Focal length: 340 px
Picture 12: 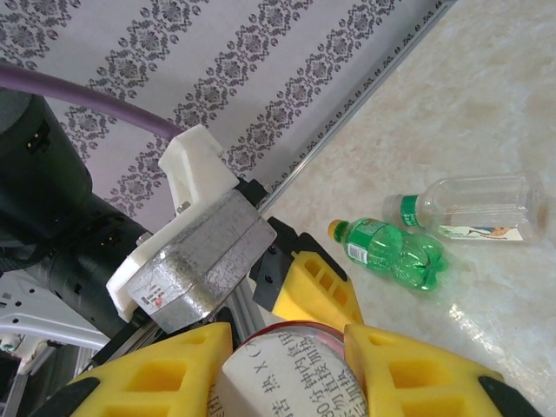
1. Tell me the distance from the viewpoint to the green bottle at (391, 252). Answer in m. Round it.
0.38 m
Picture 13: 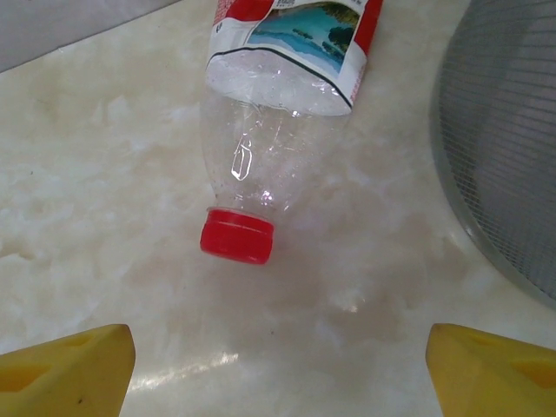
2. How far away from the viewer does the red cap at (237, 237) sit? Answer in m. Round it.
0.15 m
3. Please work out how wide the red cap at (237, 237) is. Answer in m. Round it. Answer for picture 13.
0.02 m
